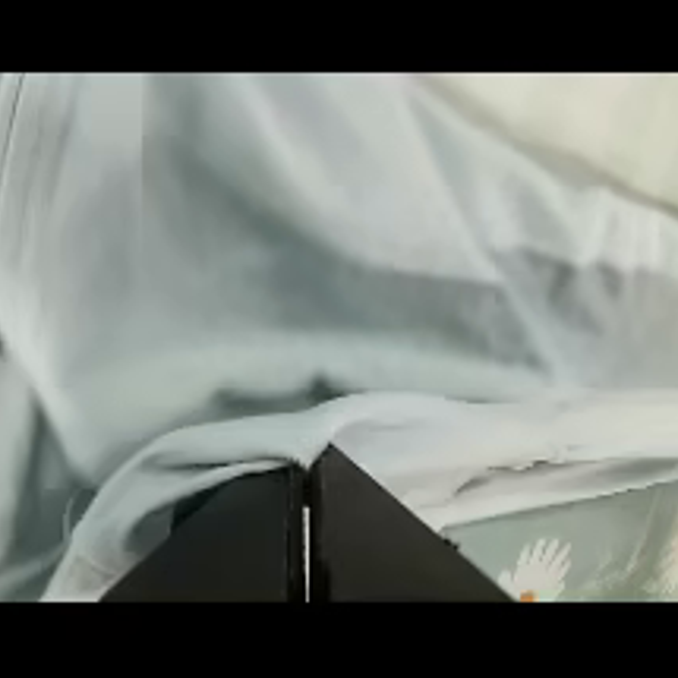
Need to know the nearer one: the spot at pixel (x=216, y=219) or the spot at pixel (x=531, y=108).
spot at pixel (x=216, y=219)

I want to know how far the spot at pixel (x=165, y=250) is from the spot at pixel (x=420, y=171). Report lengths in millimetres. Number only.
115

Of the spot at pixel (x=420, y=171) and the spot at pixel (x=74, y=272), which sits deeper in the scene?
spot at pixel (x=420, y=171)

